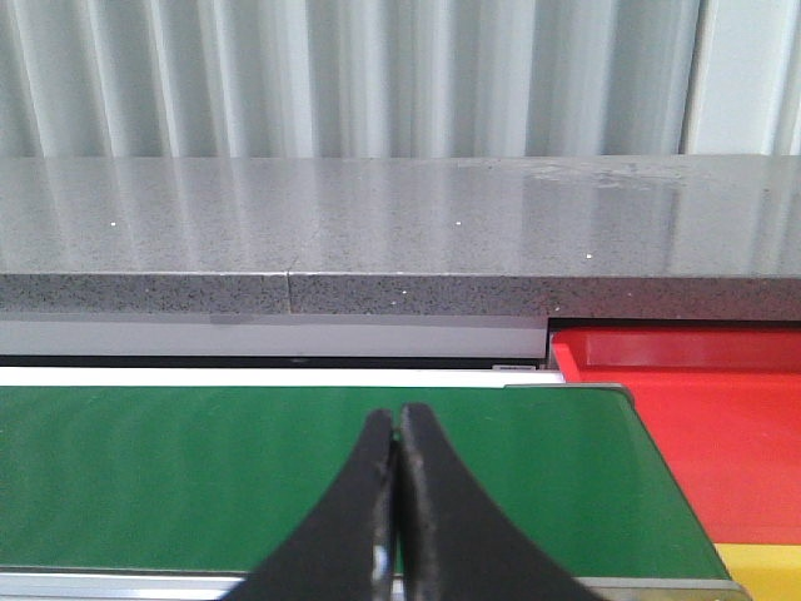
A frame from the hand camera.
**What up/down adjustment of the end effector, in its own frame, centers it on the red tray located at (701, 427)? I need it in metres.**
Shift 0.189 metres down.

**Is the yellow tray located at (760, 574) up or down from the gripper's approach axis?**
Move the gripper down.

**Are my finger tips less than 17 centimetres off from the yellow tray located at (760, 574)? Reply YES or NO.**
NO

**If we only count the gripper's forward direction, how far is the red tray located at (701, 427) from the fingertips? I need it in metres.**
0.299 metres forward.

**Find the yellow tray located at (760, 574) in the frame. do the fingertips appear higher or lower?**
In the frame, the fingertips appear higher than the yellow tray located at (760, 574).

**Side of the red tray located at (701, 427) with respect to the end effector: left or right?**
Going by the photo, right.

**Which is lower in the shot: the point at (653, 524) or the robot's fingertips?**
In the shot, the point at (653, 524) appears lower than the robot's fingertips.

